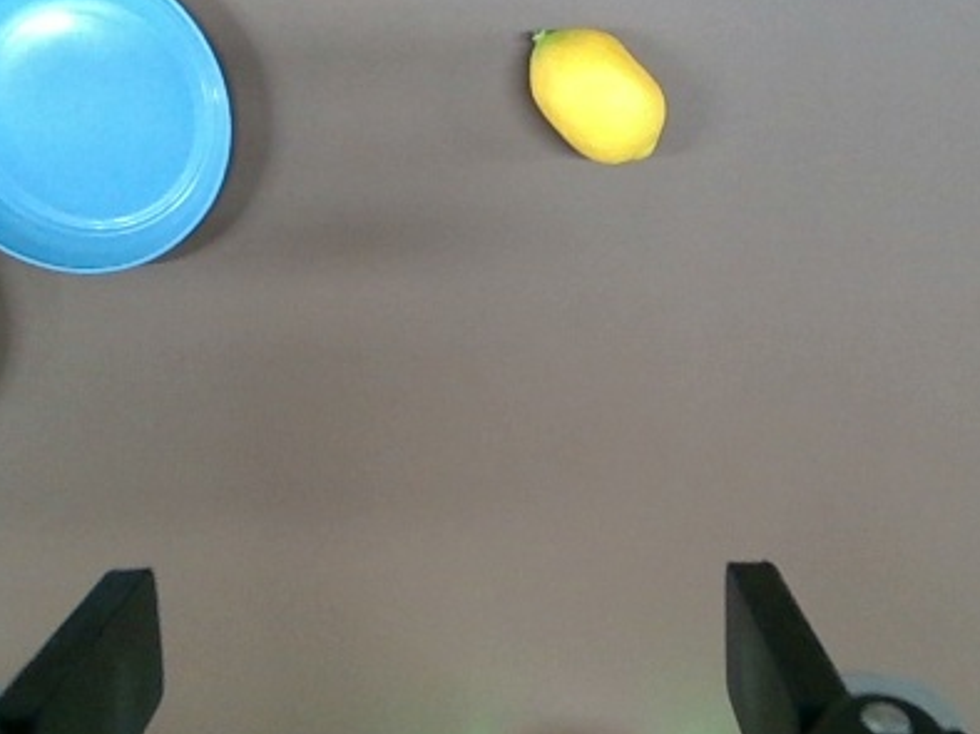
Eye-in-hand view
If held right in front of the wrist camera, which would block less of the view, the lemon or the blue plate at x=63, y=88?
the lemon
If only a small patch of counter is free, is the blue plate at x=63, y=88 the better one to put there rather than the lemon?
no
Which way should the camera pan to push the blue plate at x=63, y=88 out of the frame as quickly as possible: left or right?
right
